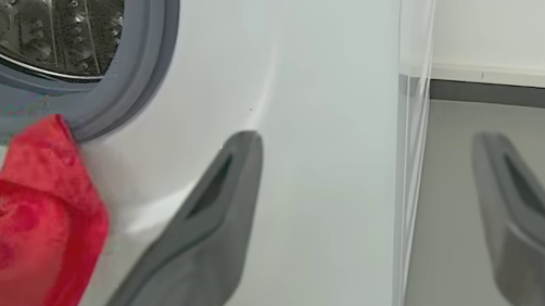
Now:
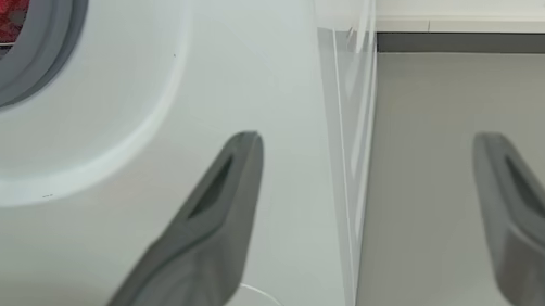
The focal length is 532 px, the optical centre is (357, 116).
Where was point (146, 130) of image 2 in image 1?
hidden
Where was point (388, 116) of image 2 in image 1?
[436, 166]
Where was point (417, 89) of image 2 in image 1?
[467, 140]
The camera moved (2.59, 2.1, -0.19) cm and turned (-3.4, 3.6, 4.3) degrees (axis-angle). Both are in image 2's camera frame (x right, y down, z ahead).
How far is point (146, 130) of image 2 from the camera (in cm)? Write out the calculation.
Match in image 1: hidden, so can't triangulate
Estimated depth ≈ 37.0 cm
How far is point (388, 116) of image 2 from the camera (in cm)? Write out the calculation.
Match in image 1: (436, 166)
Lens distortion: small
Without the rotation = (436, 166) rotated by (3.4, -3.6, -4.3) degrees = (404, 129)
Parallax in x = 404 − 388 = 16 px
Pixels from centre = 404 − 357 = 47 px
Depth = (focal length × move right − pixels from centre × move ahead) / parallax = (532 × 2.59 − 47 × (-0.19)) / 16 = (1377.88 − (-8.93)) / 16 = 1386.81 / 16 = 86.7 cm
